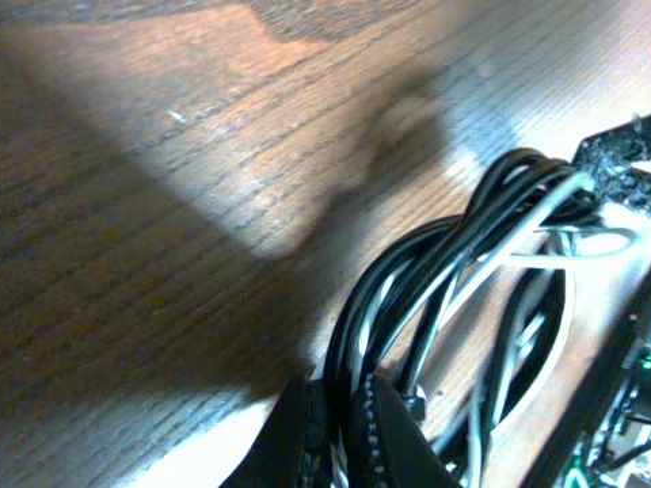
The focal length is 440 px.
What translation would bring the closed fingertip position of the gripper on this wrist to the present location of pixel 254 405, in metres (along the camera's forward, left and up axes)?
(0.003, 0.018, -0.002)

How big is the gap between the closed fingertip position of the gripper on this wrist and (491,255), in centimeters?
4.8

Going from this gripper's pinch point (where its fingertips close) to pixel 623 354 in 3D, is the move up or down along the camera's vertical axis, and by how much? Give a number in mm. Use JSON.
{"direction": "down", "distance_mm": 75}

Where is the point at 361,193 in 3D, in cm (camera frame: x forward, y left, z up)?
(10.1, -0.8, 1.2)

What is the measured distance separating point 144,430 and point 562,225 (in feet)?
0.366

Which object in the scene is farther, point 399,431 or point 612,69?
point 612,69

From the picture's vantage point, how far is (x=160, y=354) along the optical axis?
0.254 feet

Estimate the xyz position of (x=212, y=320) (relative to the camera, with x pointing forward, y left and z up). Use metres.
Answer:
(0.083, 0.021, -0.014)

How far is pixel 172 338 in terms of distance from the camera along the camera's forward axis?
78 millimetres

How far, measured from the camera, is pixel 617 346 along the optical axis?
42.9 centimetres

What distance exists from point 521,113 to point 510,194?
55 mm

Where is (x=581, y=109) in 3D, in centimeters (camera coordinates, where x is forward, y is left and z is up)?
(18.0, -10.7, 5.7)

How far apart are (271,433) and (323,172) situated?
0.163 ft

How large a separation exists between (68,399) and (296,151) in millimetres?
56

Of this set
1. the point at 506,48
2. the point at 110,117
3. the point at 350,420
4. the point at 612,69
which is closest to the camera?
the point at 110,117

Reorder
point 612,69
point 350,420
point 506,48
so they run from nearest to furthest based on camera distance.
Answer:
point 350,420, point 506,48, point 612,69

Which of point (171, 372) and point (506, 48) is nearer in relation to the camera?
point (171, 372)

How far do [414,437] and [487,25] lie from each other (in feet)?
0.340

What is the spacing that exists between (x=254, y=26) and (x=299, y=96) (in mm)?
14

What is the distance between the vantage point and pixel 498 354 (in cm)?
18.2

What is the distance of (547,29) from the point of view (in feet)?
0.449

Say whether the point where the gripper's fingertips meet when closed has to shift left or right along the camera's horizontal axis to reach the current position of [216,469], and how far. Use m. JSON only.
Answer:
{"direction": "left", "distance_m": 0.026}

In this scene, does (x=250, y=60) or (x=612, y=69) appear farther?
(x=612, y=69)

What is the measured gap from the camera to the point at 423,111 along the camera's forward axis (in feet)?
0.351

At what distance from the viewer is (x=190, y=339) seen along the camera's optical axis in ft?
0.265

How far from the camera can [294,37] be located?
0.249ft

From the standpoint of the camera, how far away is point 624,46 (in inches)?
7.57
